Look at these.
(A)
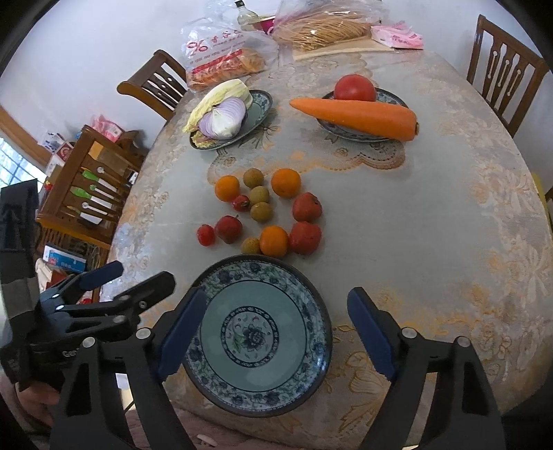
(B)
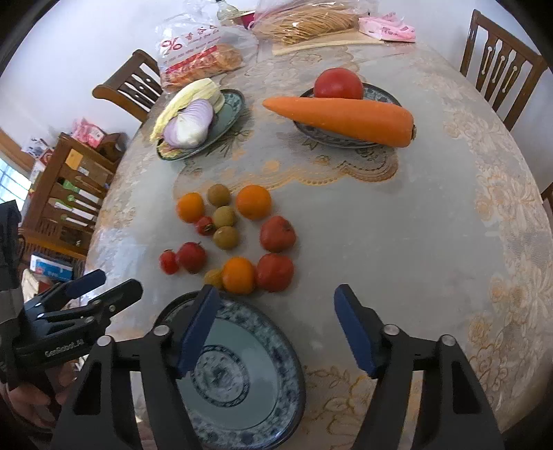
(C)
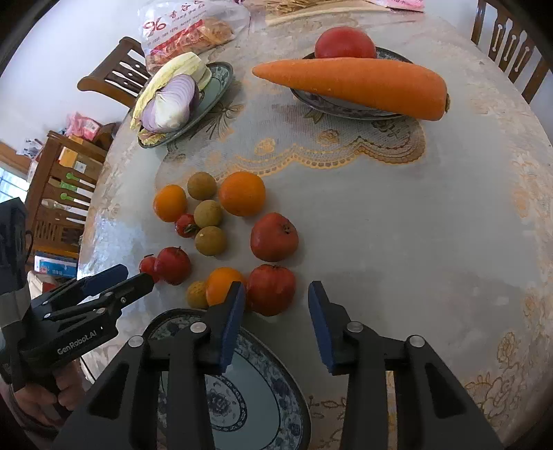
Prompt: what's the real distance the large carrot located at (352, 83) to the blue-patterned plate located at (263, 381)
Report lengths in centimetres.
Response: 22.7

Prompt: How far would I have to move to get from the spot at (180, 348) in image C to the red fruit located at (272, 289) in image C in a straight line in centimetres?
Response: 7.0

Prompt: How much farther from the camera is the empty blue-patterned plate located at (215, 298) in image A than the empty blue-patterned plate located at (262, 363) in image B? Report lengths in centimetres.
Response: 7.1

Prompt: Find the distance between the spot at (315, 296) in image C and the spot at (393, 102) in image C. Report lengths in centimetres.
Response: 14.2

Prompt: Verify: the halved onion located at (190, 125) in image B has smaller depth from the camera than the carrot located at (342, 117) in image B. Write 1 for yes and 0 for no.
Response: 0

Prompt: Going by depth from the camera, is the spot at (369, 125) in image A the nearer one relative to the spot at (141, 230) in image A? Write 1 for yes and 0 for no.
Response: 1

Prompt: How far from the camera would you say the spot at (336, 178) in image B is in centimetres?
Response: 21.5

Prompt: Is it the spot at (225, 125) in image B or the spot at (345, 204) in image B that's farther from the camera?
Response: spot at (225, 125) in image B

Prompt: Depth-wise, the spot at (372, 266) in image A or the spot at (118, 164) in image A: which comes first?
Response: spot at (372, 266) in image A

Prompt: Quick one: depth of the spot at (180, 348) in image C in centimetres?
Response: 6.2

